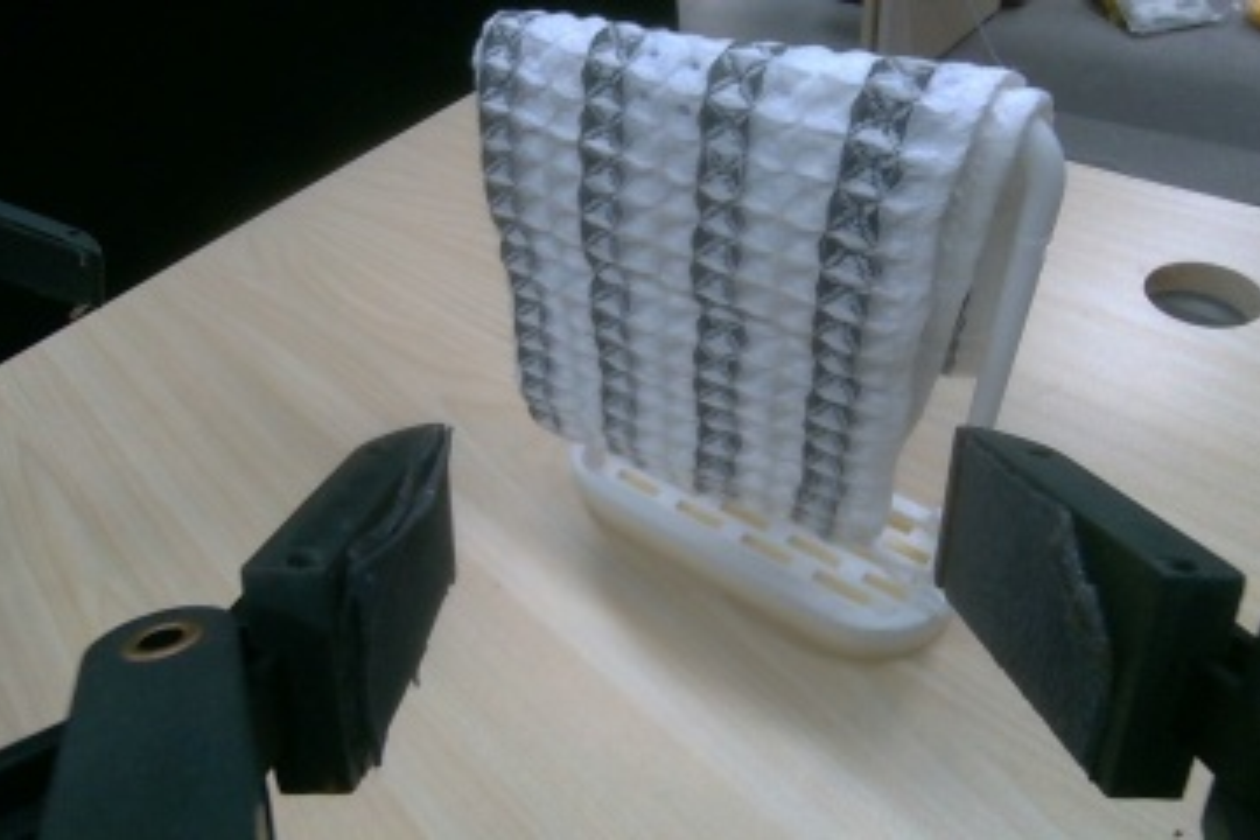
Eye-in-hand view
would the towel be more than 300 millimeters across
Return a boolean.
false
